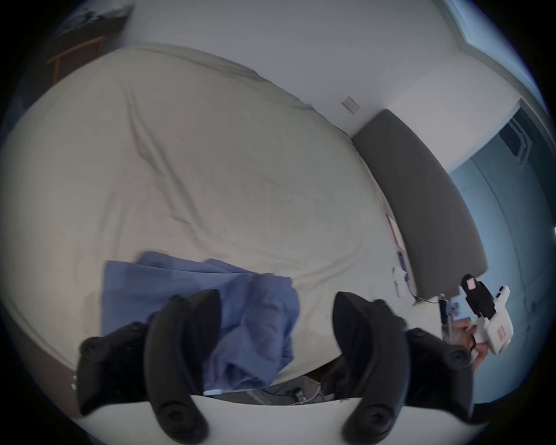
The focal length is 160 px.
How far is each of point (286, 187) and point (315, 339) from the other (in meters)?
0.34

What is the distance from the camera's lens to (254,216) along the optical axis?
29.5cm

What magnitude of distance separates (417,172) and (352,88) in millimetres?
834

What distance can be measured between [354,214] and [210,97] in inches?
25.78

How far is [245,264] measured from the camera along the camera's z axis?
0.793 ft

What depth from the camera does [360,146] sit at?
1.27m

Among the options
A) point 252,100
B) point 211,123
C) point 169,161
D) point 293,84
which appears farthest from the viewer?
point 293,84

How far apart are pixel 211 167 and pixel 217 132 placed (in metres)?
0.12

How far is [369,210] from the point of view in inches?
30.14

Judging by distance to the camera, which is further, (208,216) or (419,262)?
(419,262)

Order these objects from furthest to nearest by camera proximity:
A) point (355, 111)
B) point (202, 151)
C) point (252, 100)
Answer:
point (355, 111) → point (252, 100) → point (202, 151)

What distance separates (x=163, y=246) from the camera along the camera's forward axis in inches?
6.95

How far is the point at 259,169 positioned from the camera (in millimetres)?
362

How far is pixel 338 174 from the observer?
699 millimetres

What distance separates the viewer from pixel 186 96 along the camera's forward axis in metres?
0.32

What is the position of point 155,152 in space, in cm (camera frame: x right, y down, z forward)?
(-21.0, -12.1, 21.6)

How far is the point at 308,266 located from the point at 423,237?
0.92m

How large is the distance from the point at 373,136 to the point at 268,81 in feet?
3.20

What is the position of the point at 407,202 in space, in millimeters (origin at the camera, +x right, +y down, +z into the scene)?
(850, -134, 868)

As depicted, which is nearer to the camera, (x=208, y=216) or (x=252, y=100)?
(x=208, y=216)

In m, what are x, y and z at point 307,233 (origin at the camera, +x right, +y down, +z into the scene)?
(0.065, 0.024, 0.364)

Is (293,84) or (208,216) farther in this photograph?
(293,84)

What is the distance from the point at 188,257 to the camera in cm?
19.3
